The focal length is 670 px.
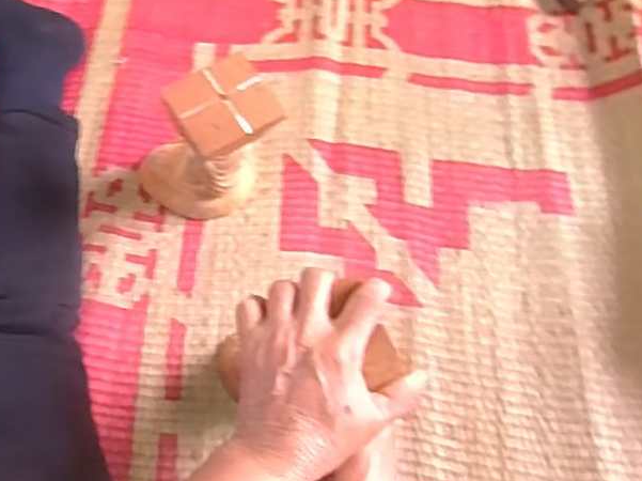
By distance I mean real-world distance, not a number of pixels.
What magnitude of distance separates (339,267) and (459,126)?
0.21 m

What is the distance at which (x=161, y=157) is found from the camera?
61.9 centimetres

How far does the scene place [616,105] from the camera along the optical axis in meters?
0.76

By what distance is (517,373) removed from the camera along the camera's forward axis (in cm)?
65.3

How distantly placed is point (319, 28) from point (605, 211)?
34.3 cm

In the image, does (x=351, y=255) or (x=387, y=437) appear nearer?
(x=387, y=437)

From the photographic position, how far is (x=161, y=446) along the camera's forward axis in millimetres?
570

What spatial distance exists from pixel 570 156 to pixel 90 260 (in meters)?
0.50

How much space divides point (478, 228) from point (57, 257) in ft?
1.33

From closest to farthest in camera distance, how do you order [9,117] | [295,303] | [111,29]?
[295,303] → [9,117] → [111,29]

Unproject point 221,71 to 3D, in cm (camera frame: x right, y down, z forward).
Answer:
(-8.1, -13.6, 53.1)

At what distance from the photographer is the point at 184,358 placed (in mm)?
602

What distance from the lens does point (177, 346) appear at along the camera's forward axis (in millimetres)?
605

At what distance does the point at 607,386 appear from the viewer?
66.0cm

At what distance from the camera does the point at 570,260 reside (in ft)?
2.30

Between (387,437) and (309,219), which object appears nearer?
(387,437)

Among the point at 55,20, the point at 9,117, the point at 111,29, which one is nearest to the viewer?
the point at 9,117

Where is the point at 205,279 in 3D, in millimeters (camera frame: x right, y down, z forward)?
(-112, 37, 635)

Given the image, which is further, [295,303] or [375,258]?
[375,258]

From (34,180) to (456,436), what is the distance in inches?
17.00

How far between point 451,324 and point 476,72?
288mm

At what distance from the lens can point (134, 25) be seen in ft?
2.37

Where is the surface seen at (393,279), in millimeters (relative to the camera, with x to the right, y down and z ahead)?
(63, 36, 668)
